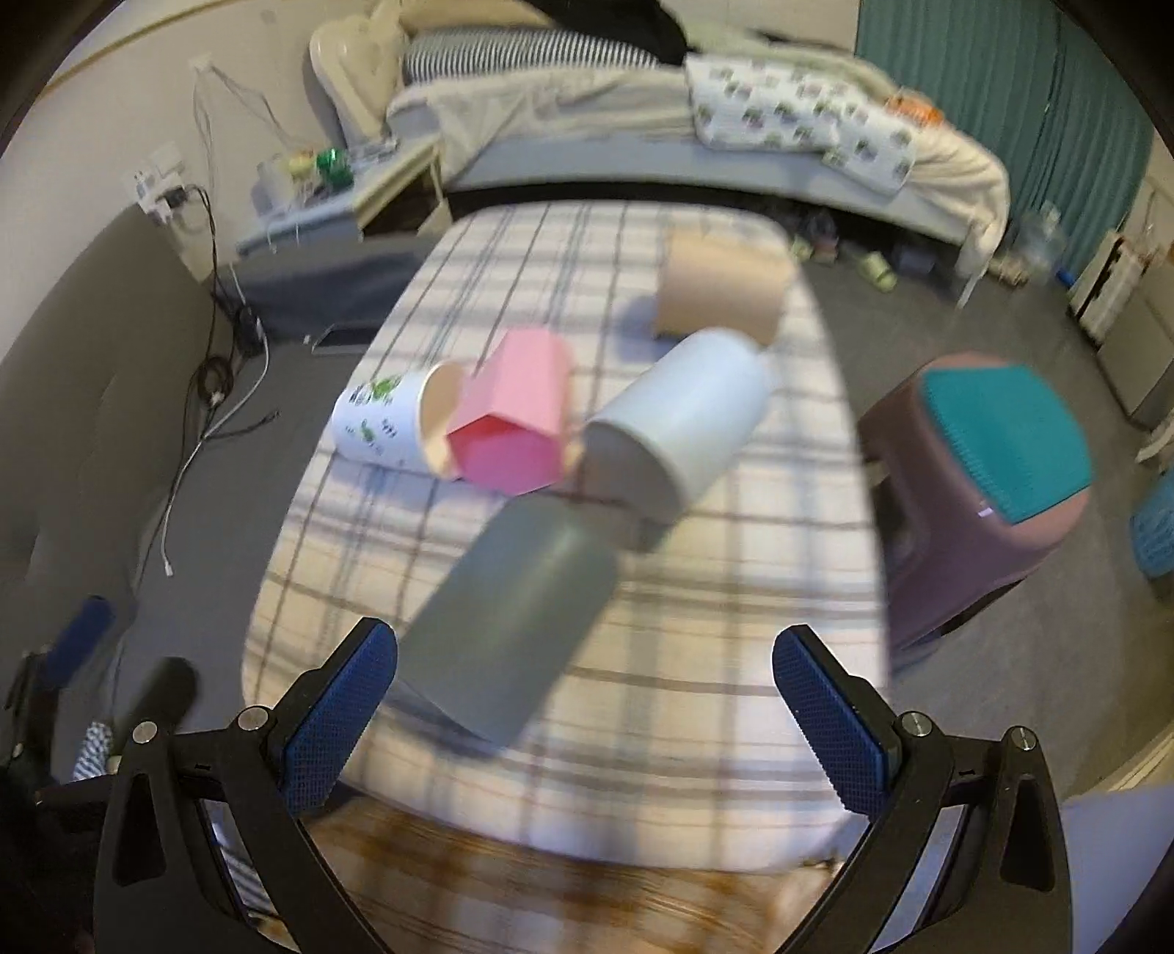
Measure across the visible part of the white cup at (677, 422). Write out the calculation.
Actual span ≈ 6.6 cm
Opposite edges: (637, 379), (723, 472)
Span in the image = √((723 − 637)² + (472 − 379)²) = 127 px
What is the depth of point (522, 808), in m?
0.182
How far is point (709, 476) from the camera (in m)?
0.226
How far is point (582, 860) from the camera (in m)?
0.168
